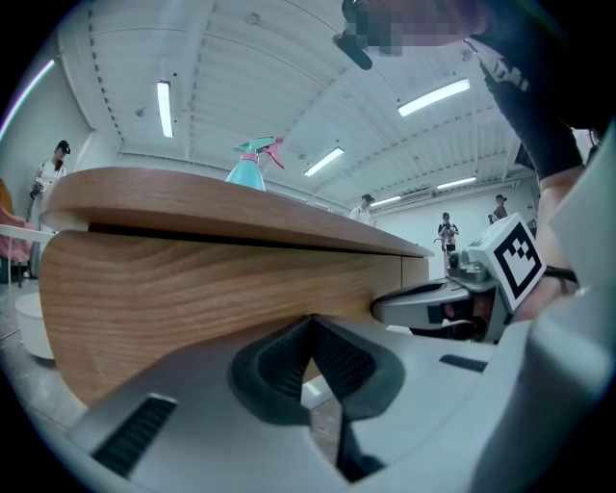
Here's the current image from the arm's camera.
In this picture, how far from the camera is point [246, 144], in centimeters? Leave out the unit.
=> 20.7
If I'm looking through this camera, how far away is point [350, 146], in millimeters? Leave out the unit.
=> 2696
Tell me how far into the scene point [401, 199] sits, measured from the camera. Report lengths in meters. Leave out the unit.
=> 4.522
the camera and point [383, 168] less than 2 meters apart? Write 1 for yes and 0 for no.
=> 0
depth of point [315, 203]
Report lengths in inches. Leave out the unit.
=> 190.8
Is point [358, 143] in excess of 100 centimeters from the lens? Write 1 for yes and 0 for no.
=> 1
